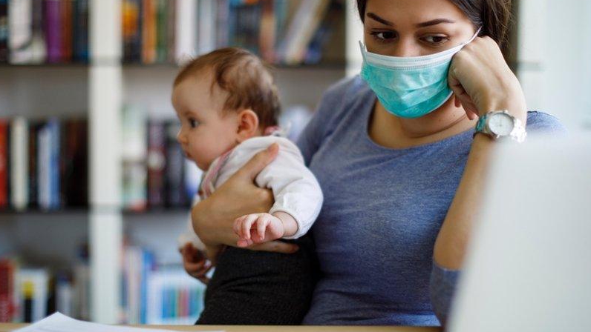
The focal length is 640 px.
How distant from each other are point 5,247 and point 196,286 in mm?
884

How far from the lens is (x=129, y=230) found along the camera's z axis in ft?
8.84

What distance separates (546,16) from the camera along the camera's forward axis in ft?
8.68

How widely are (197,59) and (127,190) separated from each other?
1237mm

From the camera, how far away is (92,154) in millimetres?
2350

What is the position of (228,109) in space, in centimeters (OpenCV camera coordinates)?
(-14, -11, 129)

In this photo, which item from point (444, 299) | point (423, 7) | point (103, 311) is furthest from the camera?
point (103, 311)

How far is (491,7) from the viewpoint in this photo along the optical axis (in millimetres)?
1092

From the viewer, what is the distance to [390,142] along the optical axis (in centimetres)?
120

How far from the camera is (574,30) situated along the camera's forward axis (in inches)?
104

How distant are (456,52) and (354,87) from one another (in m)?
0.37

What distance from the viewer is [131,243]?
2.62 m

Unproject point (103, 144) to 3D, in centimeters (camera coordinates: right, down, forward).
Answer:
(-71, -8, 235)

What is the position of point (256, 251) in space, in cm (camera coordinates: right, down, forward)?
(-7, 15, 113)

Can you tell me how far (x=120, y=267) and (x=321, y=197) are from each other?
1.53 meters

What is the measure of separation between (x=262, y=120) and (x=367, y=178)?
0.95 feet

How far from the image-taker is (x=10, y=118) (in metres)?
2.57

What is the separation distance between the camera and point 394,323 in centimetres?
106

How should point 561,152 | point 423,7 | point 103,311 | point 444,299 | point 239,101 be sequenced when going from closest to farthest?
point 561,152, point 444,299, point 423,7, point 239,101, point 103,311

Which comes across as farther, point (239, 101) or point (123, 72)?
point (123, 72)

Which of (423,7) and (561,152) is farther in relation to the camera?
(423,7)

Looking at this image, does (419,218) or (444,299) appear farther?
(419,218)

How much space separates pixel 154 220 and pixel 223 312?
169 cm
